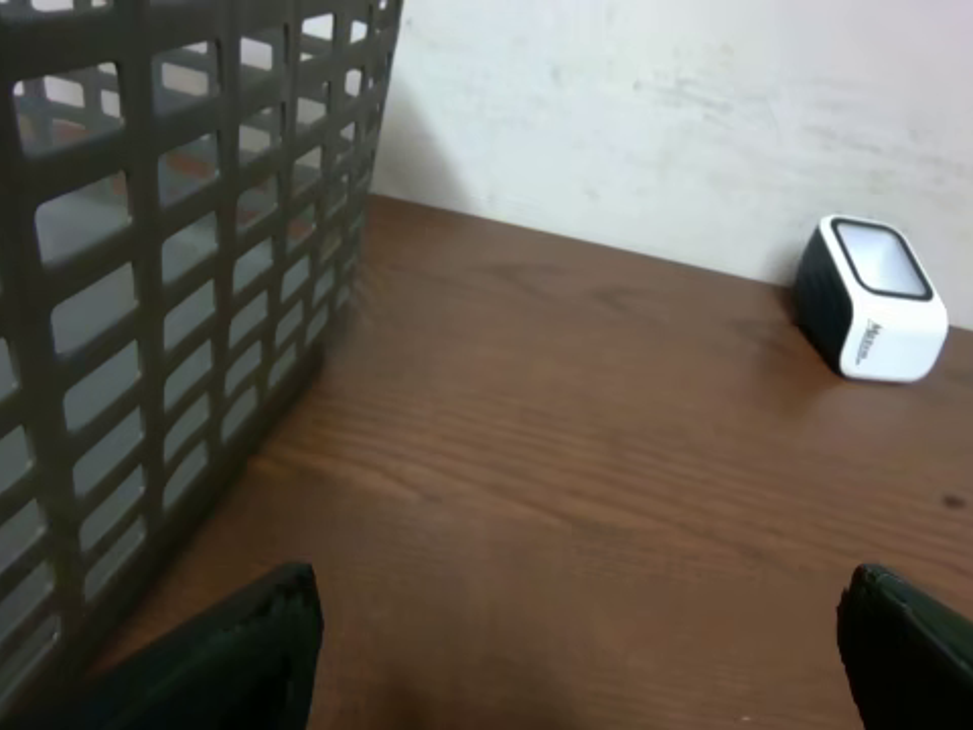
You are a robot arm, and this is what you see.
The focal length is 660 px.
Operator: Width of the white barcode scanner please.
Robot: ~11.8 cm
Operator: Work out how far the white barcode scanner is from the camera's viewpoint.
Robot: ~47.9 cm
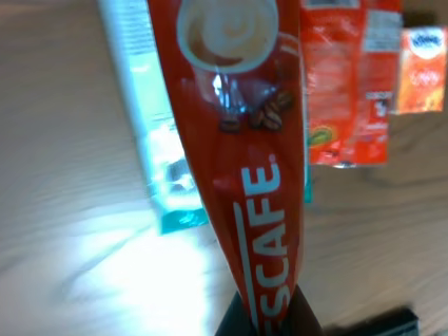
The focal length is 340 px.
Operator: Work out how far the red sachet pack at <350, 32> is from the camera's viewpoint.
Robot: ~26.6 cm
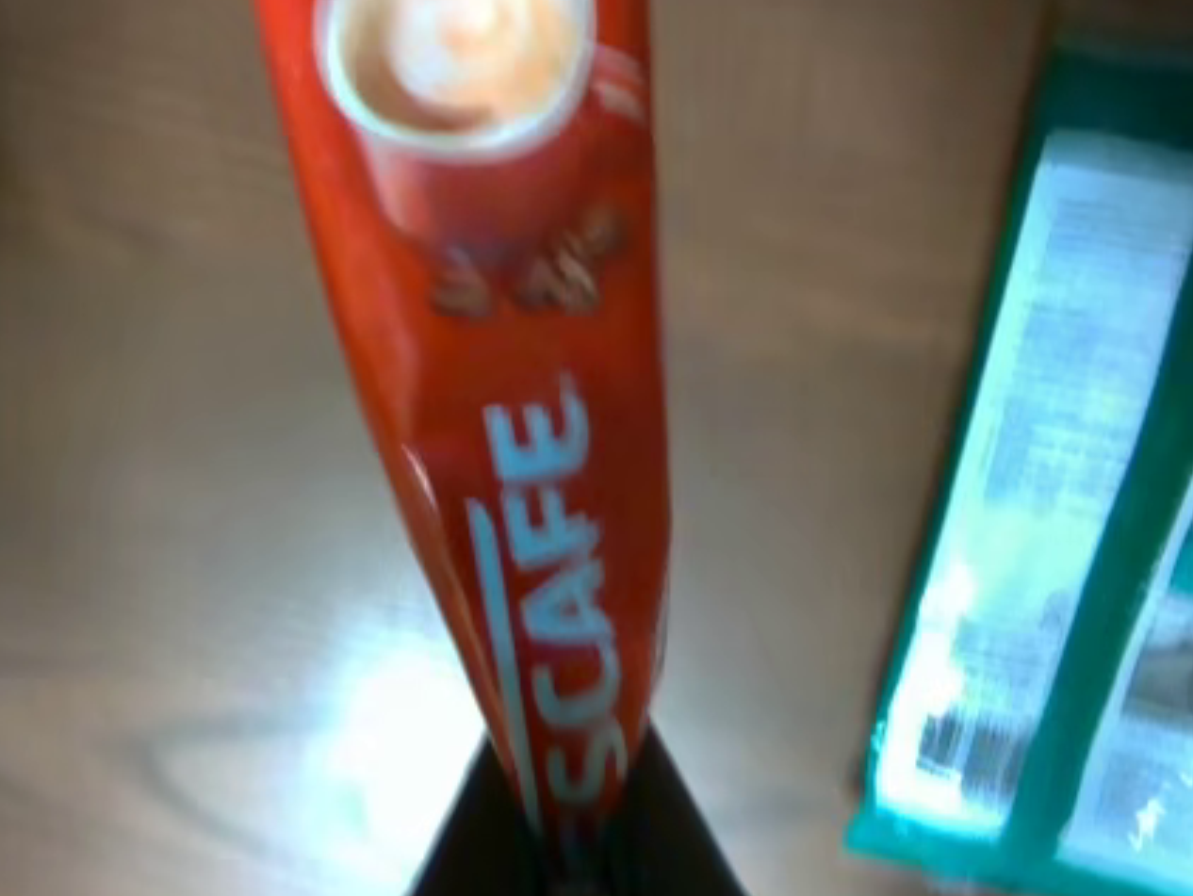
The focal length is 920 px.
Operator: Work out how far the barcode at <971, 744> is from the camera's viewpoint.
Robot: ~33.0 cm
